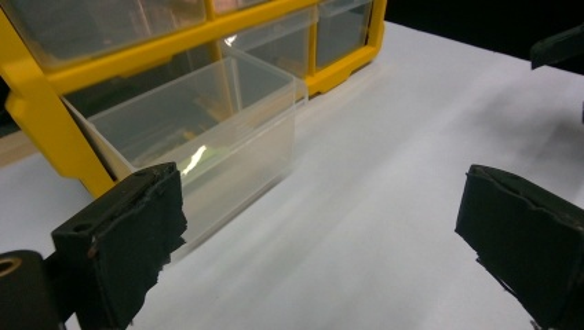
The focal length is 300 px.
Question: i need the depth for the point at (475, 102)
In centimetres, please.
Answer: 35.7 cm

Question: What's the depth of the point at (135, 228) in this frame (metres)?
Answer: 0.069 m

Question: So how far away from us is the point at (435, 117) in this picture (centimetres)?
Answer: 33.7 cm

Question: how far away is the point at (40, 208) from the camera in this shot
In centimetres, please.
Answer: 25.5 cm

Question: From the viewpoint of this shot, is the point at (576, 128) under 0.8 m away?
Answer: Yes

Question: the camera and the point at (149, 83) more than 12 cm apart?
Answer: Yes

